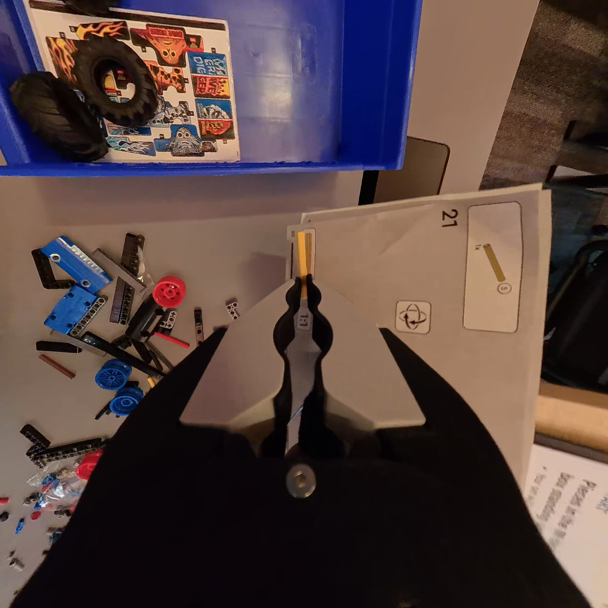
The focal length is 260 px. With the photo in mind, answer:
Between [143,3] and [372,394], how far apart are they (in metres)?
0.334

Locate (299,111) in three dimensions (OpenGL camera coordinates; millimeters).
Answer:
(-4, 199, -264)

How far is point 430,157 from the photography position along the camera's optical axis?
32.0 centimetres

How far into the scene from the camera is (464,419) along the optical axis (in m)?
0.065

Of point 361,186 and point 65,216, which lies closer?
point 65,216

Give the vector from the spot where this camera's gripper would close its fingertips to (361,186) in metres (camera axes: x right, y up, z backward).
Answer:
(0.070, 0.129, -0.160)

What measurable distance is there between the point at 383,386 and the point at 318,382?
0.061 ft

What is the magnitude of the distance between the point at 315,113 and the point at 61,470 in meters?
0.546

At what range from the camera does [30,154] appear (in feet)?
0.623

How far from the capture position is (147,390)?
13.12 inches

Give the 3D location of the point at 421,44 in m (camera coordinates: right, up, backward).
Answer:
(0.125, 0.276, -0.271)

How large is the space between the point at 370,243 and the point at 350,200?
0.642 ft

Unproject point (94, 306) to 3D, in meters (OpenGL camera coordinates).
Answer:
(-0.225, -0.003, -0.275)

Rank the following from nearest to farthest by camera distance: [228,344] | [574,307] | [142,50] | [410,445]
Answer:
[410,445] → [228,344] → [142,50] → [574,307]

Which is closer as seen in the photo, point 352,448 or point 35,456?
point 352,448

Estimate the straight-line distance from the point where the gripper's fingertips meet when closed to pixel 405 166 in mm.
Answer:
257

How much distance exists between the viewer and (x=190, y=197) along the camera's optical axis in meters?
0.267

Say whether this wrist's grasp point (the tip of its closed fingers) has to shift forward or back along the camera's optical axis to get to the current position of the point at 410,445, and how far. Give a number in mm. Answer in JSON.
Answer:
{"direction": "back", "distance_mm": 93}

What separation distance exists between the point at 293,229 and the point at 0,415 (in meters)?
0.407

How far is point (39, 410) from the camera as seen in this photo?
30.6 cm

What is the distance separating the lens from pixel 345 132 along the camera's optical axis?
10.82 inches

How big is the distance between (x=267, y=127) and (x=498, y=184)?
139.1cm

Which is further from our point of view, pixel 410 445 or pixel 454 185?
pixel 454 185

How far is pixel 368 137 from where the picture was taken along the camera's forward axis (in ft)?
0.788

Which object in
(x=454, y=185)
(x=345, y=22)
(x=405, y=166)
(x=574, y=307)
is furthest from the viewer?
(x=574, y=307)

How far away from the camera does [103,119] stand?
8.78 inches

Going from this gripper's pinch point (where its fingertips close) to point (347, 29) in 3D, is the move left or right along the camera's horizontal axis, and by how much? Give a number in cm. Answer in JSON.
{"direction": "right", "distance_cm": 4.1}
